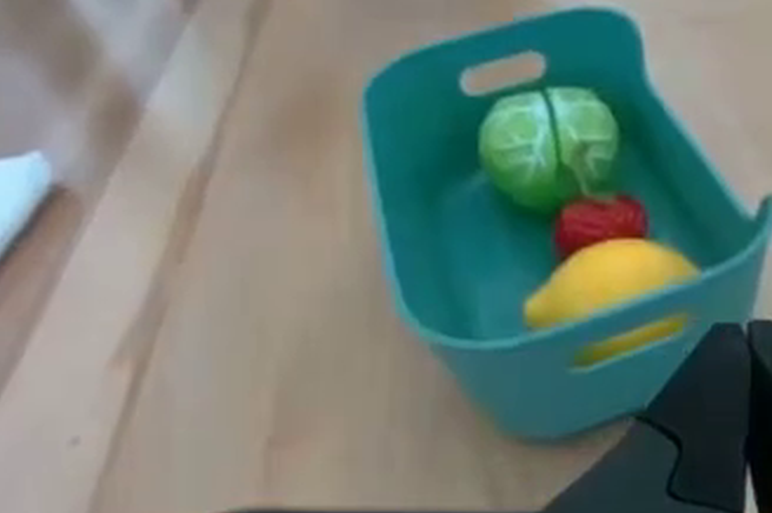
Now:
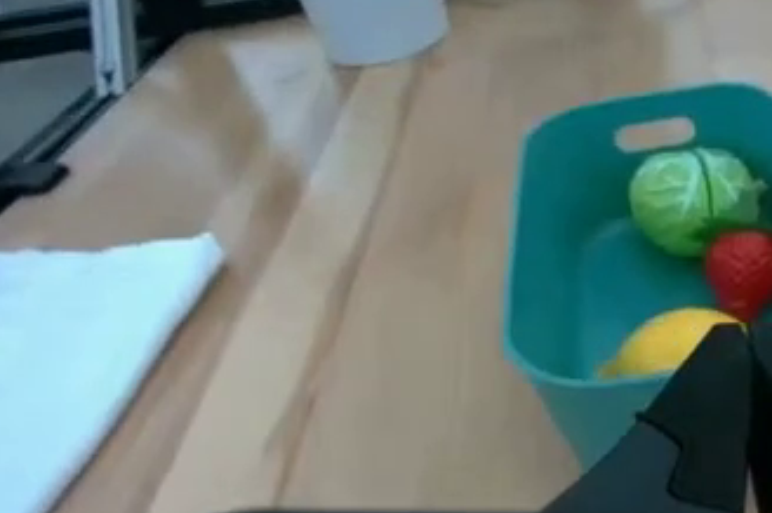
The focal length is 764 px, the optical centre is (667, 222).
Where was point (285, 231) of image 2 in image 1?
[126, 149]
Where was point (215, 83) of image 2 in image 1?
[36, 4]
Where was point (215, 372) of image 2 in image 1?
[53, 290]
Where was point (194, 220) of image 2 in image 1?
[19, 140]
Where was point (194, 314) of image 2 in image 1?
[26, 236]
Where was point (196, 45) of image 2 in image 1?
out of view
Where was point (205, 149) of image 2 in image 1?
[30, 72]
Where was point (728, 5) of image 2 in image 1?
out of view
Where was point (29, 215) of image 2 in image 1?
out of view
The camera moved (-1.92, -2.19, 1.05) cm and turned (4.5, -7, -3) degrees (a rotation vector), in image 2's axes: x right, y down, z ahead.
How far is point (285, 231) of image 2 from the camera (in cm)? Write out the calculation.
In image 1: (126, 149)
Lens distortion: small
Without the rotation = (126, 149) rotated by (-4.5, 7, 3) degrees = (261, 189)
Shift in y = 189 - 231 = -42 px
Pixels from centre = 189 - 222 = -33 px
Depth = (focal length * move down - pixels from centre * move ahead) / shift = (764 * (-2.19) - (-33) * 1.05) / (-42) = (-1673.16 - (-34.65)) / (-42) = -1638.51 / (-42) = 39.0 cm
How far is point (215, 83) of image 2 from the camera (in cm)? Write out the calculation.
In image 1: (36, 4)
Lens distortion: too large to triangulate
Estimated depth ~ 54.7 cm
